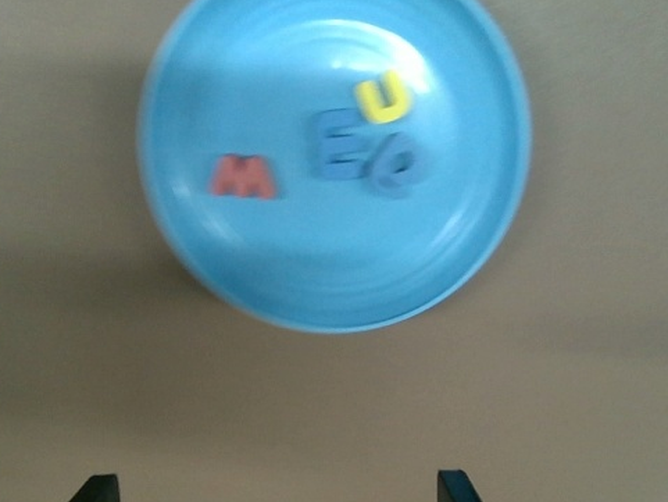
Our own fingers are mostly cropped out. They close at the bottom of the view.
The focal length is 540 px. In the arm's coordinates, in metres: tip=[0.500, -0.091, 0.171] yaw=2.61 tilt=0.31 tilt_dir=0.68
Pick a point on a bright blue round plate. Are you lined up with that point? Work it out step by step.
Bright blue round plate: pixel (335, 127)
Spot straight below the gripper: (325, 273)
Gap right in the picture ≈ 0.006 m
Gap up in the picture ≈ 0.083 m
Picture right, in the arm's axes = (cos(yaw), sin(yaw)) = (cos(2.61), sin(2.61)) = (-0.862, 0.507)
Picture up, in the arm's axes = (-sin(yaw), cos(yaw)) = (-0.507, -0.862)
Move = gap right * picture right + gap up * picture up = 0.006 * (-0.862, 0.507) + 0.083 * (-0.507, -0.862) = (-0.047, -0.069) m
Target = tip + move = (0.500, -0.091) + (-0.047, -0.069) = (0.453, -0.160) m
Length of the move = sqrt((-0.047)^2 + (-0.069)^2) = 0.083 m
Lined up (within 0.02 m)? 0.083 >= 0.02, so no
